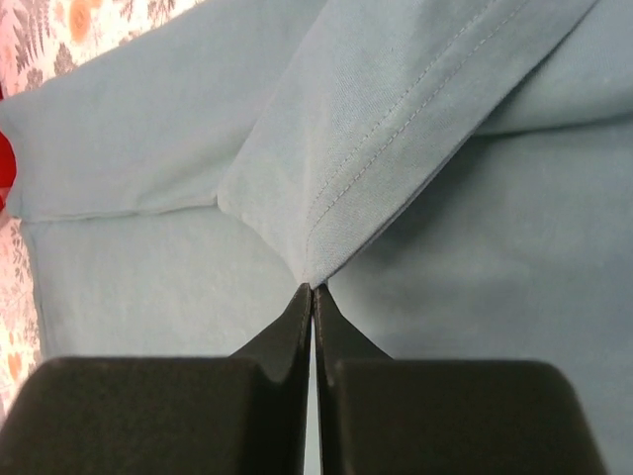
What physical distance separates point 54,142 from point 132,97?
168mm

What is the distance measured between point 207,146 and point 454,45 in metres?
0.167

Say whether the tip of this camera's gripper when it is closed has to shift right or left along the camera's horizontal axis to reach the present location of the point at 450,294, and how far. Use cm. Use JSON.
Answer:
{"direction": "right", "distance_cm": 6.0}

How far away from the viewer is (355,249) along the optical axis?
0.140 m

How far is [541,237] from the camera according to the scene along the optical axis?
0.481ft

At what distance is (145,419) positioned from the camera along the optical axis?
31 millimetres

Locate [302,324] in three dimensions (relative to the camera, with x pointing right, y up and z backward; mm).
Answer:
(-4, -22, -102)

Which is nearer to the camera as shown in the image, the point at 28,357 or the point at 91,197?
the point at 91,197

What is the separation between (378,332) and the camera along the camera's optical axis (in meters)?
0.196

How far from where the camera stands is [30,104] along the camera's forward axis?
1.359 feet

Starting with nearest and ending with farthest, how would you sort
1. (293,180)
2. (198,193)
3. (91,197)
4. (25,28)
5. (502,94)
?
(502,94) < (293,180) < (198,193) < (91,197) < (25,28)

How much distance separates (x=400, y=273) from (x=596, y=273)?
0.077 m

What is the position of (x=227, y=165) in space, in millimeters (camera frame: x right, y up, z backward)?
(-55, 47, -242)

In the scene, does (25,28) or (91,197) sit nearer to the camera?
(91,197)

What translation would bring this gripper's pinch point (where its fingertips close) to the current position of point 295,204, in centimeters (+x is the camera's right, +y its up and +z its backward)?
(-0.9, 3.7, -3.2)

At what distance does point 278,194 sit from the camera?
0.190m

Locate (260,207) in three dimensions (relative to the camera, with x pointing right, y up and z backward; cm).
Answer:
(-2.9, 1.8, -20.2)

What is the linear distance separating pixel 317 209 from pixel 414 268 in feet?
0.199

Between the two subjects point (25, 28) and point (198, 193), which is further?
point (25, 28)

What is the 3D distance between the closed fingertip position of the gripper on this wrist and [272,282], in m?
0.091

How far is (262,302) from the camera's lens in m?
0.244

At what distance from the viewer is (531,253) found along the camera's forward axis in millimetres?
149

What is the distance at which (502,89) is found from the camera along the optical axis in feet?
0.435

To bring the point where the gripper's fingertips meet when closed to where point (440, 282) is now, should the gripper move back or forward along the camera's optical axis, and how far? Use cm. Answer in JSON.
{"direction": "forward", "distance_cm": 2.4}

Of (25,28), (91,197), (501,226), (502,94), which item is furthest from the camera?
(25,28)

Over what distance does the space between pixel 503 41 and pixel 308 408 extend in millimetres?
134

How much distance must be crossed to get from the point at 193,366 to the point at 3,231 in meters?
0.689
